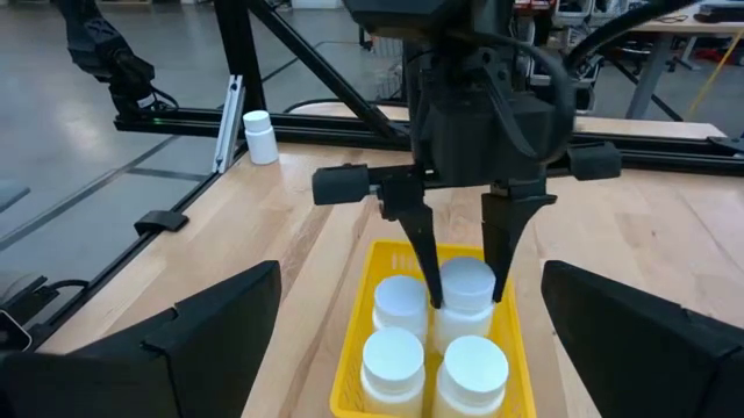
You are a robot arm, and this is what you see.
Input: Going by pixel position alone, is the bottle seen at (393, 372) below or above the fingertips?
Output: In the shot, the bottle seen at (393, 372) is below the fingertips.
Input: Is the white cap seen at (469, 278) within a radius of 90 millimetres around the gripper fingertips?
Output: no
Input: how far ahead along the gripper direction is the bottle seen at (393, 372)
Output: The gripper's remaining advance to be level with the bottle seen at (393, 372) is 0.069 metres.
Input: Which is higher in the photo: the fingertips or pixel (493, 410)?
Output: In the photo, the fingertips appear higher than pixel (493, 410).
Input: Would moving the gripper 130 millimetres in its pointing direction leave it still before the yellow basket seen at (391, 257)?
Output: yes
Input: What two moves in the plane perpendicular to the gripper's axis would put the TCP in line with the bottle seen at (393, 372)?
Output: To line the gripper up with the bottle seen at (393, 372) in its own frame, it should move 0.001 metres to the right and 0.102 metres down.
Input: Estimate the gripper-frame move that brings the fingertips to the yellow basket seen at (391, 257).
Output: In the end effector's own frame, reaching the yellow basket seen at (391, 257) takes a move of 0.004 metres to the right, 0.093 metres down and 0.189 metres forward.
